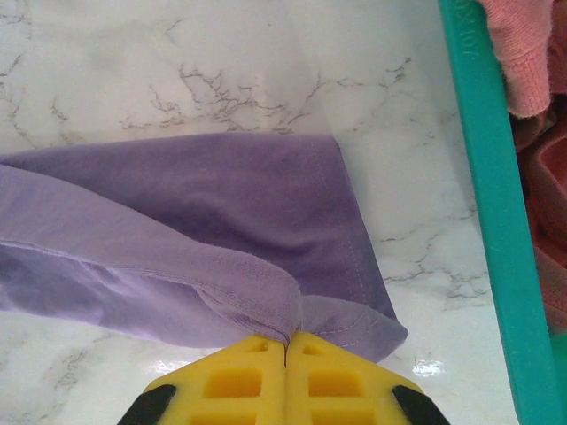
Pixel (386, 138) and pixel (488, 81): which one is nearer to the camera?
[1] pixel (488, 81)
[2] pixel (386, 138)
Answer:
1
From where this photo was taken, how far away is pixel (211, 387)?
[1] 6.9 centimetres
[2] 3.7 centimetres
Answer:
1
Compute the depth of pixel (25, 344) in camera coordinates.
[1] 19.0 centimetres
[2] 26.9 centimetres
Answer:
2
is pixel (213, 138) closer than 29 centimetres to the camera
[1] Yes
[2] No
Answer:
1
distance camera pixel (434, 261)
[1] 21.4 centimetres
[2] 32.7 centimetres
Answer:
1
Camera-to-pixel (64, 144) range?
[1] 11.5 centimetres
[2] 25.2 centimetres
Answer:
2
